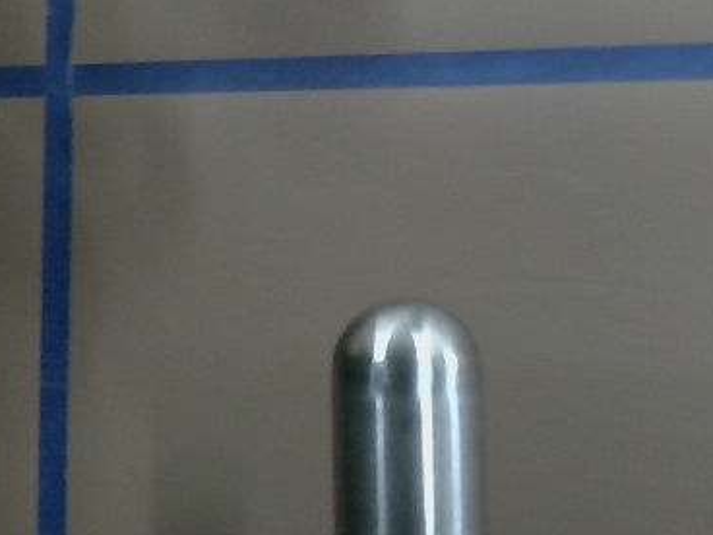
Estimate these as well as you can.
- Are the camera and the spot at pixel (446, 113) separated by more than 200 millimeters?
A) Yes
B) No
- A) Yes
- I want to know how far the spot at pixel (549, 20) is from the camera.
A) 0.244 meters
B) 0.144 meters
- A) 0.244 meters
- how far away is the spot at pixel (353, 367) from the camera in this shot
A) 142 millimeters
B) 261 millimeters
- A) 142 millimeters
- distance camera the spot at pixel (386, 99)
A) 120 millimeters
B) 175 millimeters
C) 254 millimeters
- C) 254 millimeters
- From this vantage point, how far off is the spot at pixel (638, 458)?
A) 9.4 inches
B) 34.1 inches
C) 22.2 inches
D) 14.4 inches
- A) 9.4 inches
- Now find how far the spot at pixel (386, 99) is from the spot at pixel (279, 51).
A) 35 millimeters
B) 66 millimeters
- A) 35 millimeters
